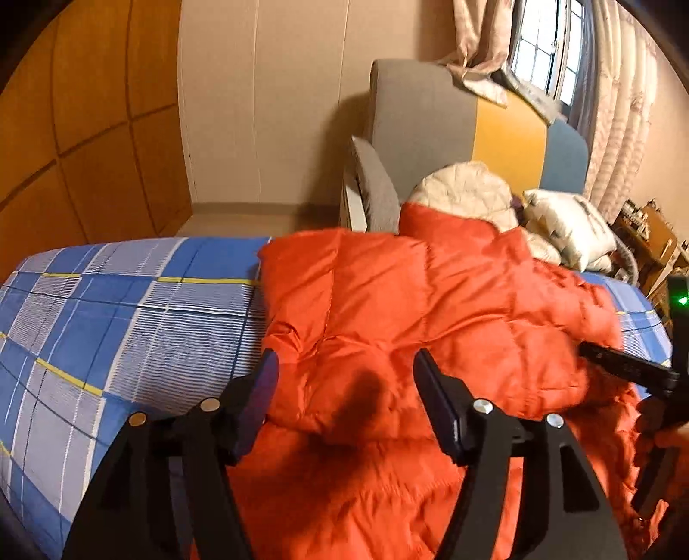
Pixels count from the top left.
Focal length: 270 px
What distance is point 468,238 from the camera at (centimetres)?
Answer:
~28.2 centimetres
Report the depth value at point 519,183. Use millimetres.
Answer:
~849 millimetres
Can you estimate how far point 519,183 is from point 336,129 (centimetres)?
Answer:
~81.6 centimetres
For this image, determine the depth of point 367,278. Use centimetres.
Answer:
~19.4 centimetres
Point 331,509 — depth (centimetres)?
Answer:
~11.2 centimetres
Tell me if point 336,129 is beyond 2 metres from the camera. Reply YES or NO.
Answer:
NO
